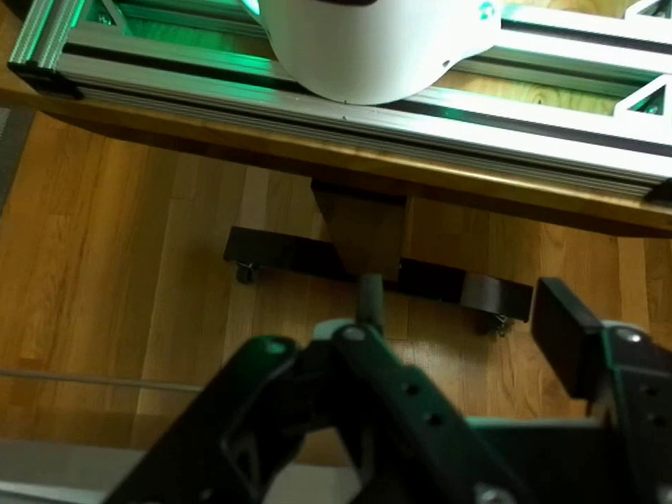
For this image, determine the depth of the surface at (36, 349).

Close to 117.9cm.

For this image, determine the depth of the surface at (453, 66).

Close to 37.2cm.

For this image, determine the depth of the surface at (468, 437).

Close to 8.0cm.

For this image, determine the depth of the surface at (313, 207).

Close to 120.1cm.

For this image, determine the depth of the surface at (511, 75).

Close to 37.0cm.

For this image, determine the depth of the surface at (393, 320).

Close to 113.4cm.

